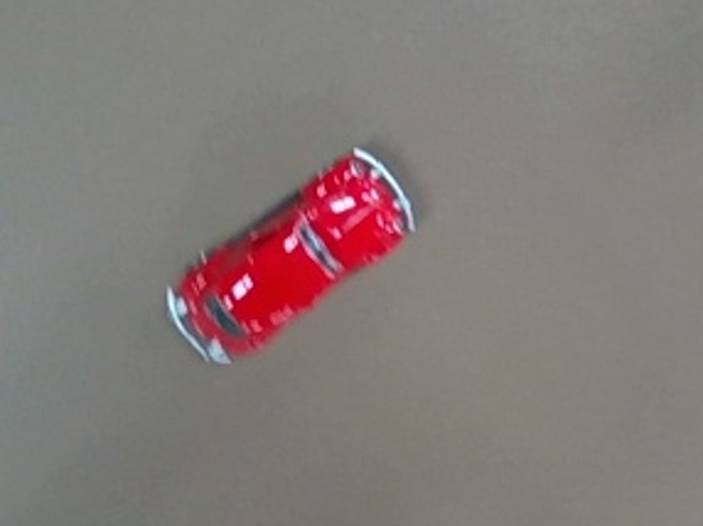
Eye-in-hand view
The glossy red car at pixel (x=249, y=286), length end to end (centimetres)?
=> 12.0cm or so.
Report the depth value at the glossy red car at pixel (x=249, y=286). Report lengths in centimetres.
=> Roughly 41.8cm from the viewpoint.
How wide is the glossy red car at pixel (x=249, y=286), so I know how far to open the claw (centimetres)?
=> I'd estimate 4.5cm.
